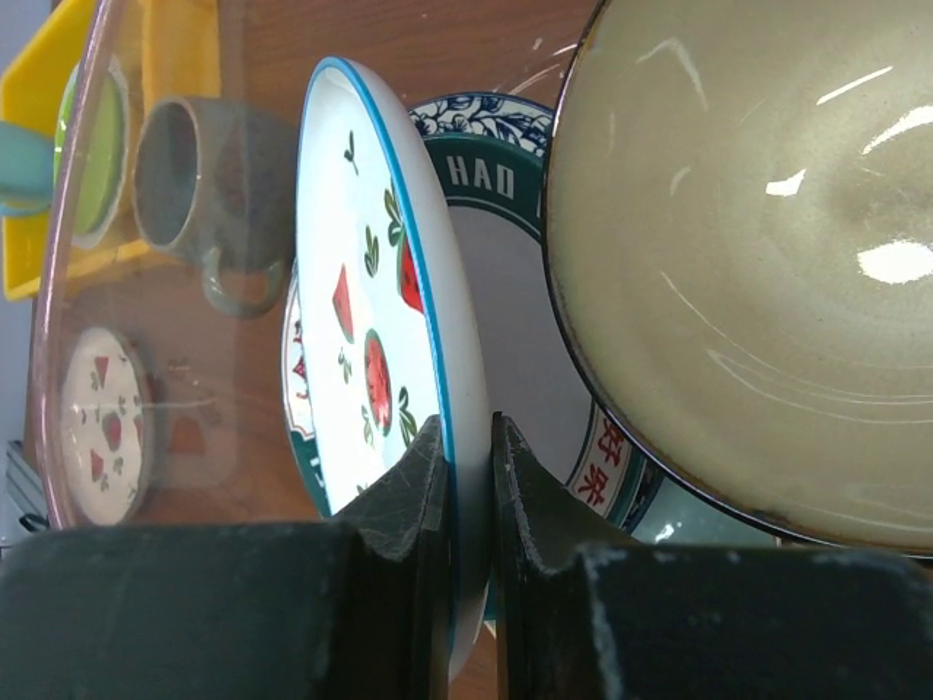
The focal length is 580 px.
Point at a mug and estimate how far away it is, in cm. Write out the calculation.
Position in the image: (26, 152)
Opposite edges: (26, 129), (26, 215)
Span in pixels = 215 - 129 = 86 px
Physical span ≈ 8.7 cm
Distance from the camera = focal length * physical span / span in pixels = 580 * 8.7 / 86 = 58.7 cm
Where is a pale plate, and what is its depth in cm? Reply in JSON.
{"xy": [394, 358], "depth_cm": 20.2}
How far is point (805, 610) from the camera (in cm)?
3.1
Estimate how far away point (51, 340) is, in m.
0.247
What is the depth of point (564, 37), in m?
0.267
